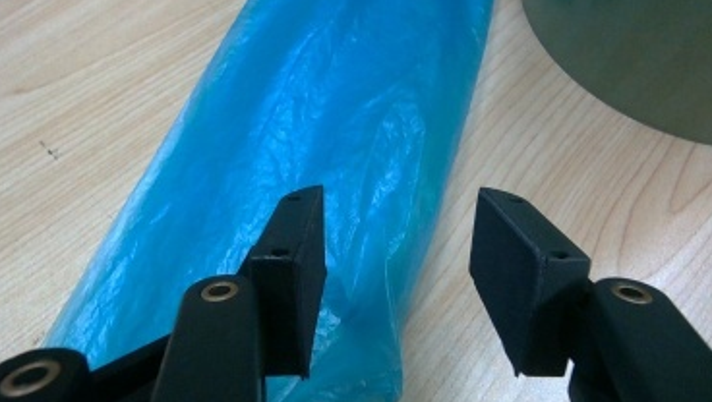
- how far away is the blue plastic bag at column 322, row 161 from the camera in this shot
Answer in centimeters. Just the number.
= 15.6
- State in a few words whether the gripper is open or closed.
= It is open
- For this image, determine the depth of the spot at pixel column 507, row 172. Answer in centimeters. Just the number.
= 16.4
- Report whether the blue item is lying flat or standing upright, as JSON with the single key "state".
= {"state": "lying flat"}
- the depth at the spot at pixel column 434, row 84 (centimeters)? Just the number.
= 17.1
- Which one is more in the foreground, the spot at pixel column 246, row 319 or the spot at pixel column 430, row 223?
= spot at pixel column 246, row 319
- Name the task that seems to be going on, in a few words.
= Picking up a plastic bag
